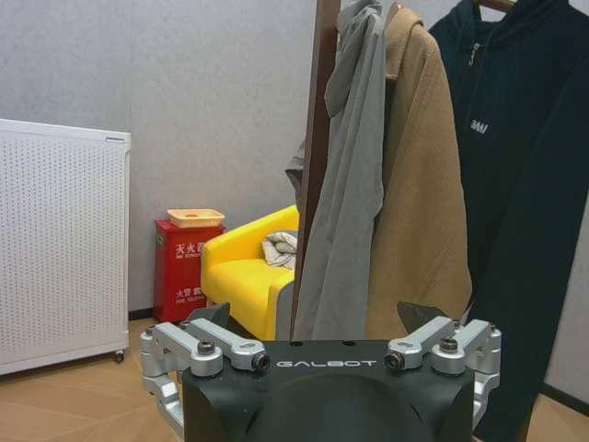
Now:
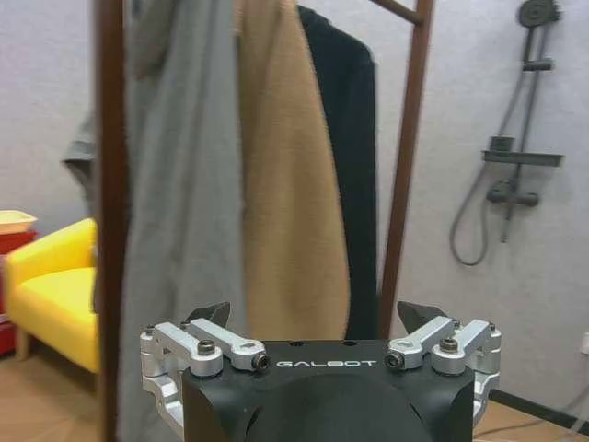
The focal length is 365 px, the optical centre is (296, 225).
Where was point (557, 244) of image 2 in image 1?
out of view
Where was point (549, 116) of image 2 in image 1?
out of view
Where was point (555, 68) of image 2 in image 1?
out of view
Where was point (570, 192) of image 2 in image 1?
out of view
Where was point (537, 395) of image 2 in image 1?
out of view
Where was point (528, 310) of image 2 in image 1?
out of view
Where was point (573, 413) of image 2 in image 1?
out of view
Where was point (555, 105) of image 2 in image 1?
out of view
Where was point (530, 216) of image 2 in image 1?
out of view
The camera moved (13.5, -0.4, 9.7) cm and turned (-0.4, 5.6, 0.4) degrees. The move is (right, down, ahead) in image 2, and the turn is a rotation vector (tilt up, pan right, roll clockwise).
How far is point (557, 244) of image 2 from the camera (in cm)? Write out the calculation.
Same point in image 1: out of view, so can't triangulate
Depth by eye ~ 149.6 cm
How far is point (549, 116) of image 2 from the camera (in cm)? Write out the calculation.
Same point in image 1: out of view, so can't triangulate
Depth by eye ~ 145.9 cm
